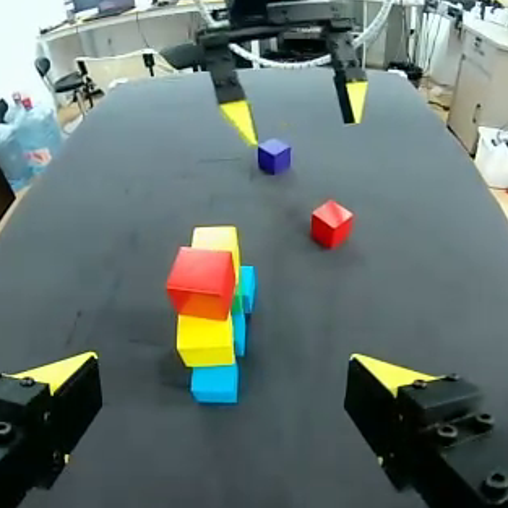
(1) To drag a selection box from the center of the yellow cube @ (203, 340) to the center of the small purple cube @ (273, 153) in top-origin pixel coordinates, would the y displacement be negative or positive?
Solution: negative
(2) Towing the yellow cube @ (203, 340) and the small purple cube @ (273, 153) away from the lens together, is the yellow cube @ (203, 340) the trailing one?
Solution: yes
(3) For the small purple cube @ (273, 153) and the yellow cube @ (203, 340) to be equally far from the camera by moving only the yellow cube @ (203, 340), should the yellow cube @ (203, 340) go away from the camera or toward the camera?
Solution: away from the camera
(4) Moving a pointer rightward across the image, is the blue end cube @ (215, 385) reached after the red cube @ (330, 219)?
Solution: no
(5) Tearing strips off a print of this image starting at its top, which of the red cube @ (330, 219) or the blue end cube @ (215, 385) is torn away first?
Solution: the red cube
